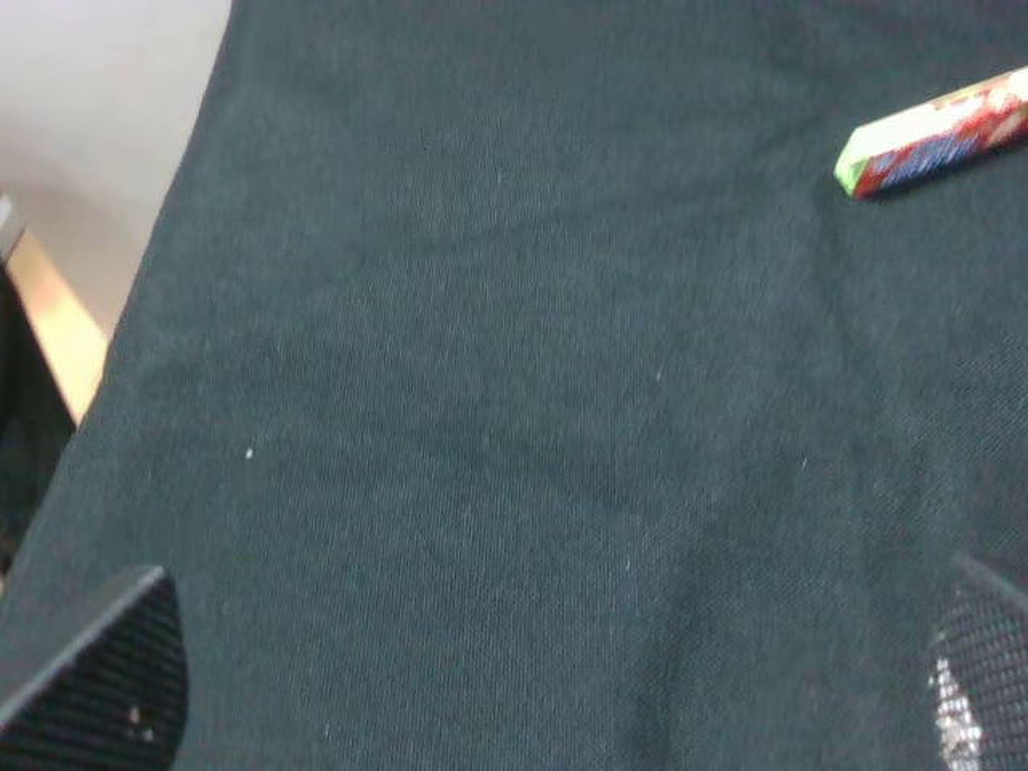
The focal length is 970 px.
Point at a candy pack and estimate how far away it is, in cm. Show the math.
Location: (935, 142)
Edges: (924, 103), (947, 165)
Apparent size = sqrt((947 - 924)**2 + (165 - 103)**2) = 66 px
Real size ~ 3.3 cm
Distance from the camera = focal length * real size / apparent size = 970 * 3.3 / 66 = 48.5 cm
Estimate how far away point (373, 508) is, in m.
0.383
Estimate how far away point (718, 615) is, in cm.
36.3
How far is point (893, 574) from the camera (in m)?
0.373
